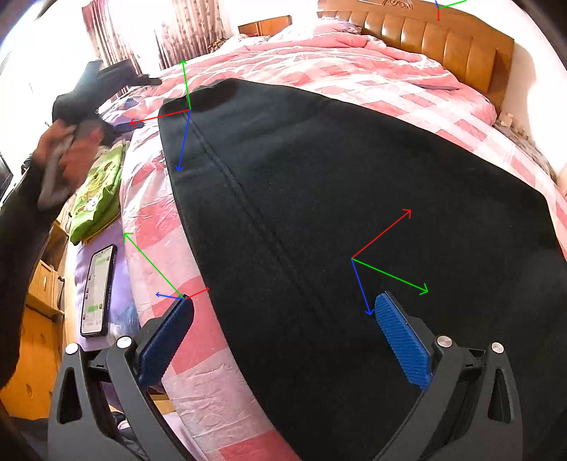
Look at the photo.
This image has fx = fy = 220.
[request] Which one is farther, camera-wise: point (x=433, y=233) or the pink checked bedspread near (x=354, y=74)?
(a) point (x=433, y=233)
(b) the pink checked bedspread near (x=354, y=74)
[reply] b
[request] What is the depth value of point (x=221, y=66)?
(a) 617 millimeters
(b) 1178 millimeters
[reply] a
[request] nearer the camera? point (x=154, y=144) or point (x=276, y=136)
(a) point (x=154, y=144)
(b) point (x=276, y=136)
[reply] b
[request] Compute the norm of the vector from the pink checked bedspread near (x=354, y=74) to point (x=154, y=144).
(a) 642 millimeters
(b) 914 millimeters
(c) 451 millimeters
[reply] c
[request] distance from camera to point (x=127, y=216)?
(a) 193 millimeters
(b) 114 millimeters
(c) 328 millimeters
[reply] a
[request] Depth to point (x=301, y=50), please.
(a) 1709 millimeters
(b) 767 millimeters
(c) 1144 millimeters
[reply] b
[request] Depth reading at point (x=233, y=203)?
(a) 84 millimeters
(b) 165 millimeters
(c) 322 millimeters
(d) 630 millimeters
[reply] b
